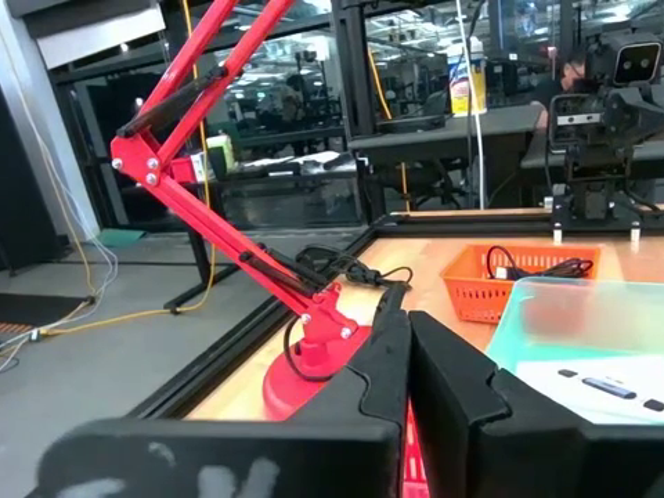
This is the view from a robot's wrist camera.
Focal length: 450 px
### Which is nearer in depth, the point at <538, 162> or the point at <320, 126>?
the point at <538, 162>

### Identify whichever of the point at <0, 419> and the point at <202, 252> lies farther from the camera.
the point at <202, 252>

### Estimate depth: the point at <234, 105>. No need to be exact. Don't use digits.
twelve feet

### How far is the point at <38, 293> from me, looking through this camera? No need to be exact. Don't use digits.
twelve feet

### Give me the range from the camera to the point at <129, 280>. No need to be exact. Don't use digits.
eleven feet

